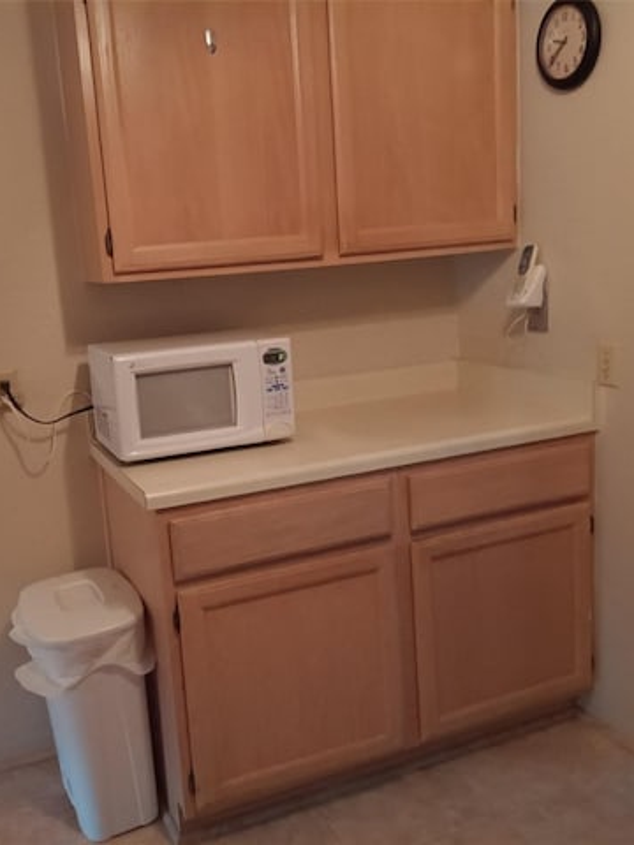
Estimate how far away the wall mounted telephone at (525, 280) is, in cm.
240.2
